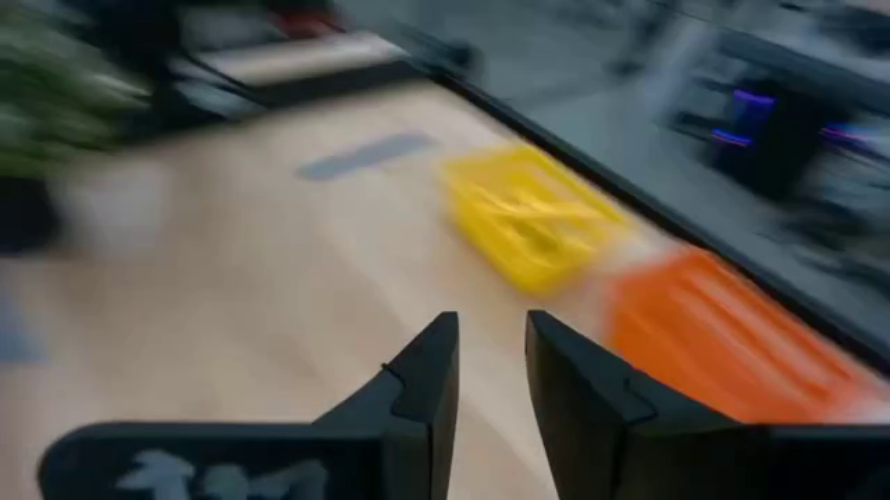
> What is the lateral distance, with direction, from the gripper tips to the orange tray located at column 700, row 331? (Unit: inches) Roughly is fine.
right 8in
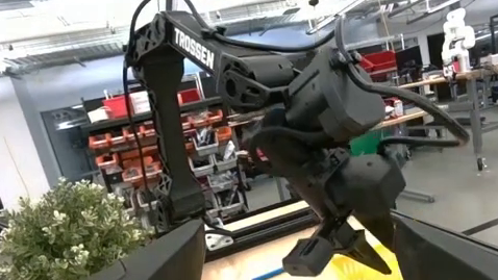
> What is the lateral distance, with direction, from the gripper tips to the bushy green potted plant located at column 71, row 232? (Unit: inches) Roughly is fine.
left 10in
